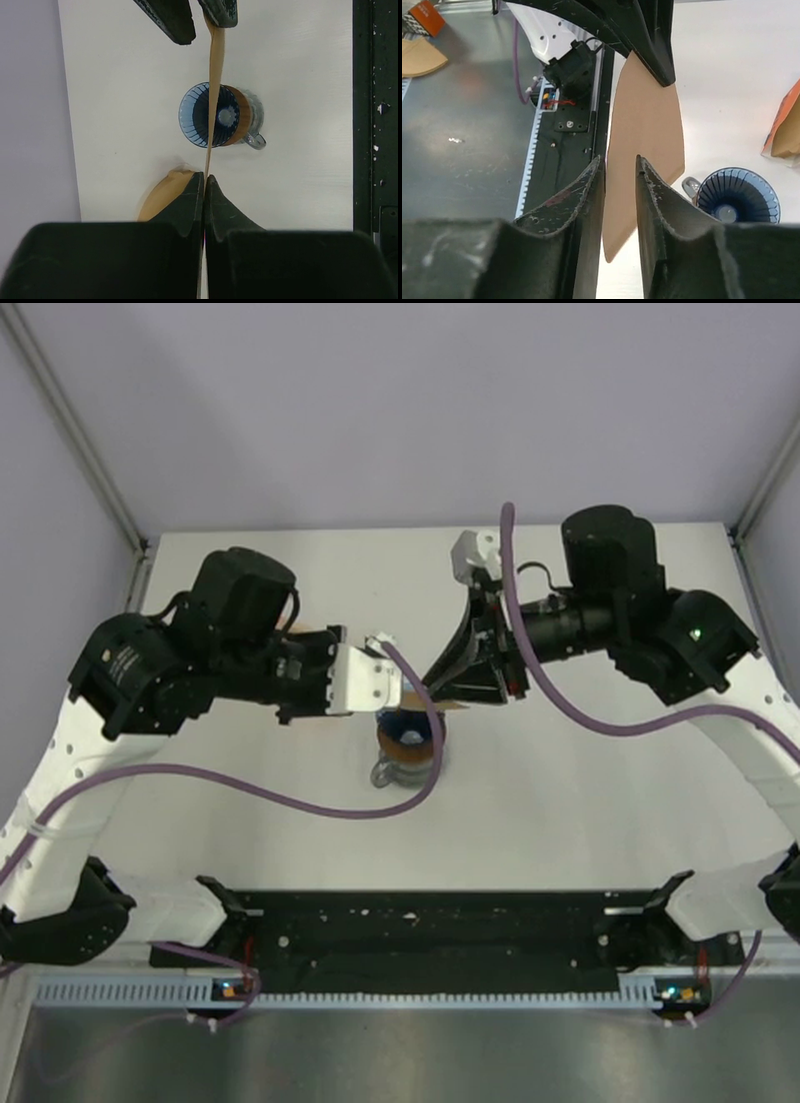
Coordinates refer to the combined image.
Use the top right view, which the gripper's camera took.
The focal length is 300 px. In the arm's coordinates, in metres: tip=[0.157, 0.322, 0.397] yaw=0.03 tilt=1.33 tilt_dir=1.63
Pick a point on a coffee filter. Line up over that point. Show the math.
Coffee filter: at (647, 128)
Where the gripper would land: (624, 173)
Offset right in the image ≈ 0.014 m
Offset up in the image ≈ 0.033 m
Image right, in the arm's axes = (cos(yaw), sin(yaw)) = (cos(0.03), sin(0.03)) = (1.000, 0.030)
Image up, in the arm's axes = (-sin(yaw), cos(yaw)) = (-0.030, 1.000)
Move = offset right × image right + offset up × image up = 0.014 × (1.000, 0.030) + 0.033 × (-0.030, 1.000) = (0.013, 0.033) m
New position = tip + move = (0.157, 0.322) + (0.013, 0.033) = (0.170, 0.355) m
Distance to move = √(0.013² + 0.033²) = 0.035 m
Lined up to begin with (within 0.02 m)? 0.035 ≥ 0.02, so no
